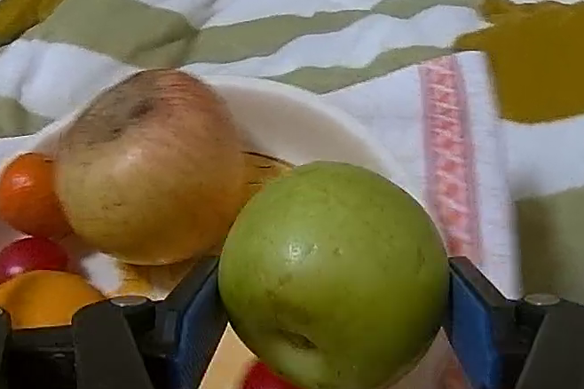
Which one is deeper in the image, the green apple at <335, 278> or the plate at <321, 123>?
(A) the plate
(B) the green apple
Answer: A
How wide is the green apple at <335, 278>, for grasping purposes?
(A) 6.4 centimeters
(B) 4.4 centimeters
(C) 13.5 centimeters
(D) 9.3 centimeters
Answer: B
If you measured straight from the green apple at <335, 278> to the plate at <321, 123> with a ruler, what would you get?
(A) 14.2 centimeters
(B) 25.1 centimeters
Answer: A
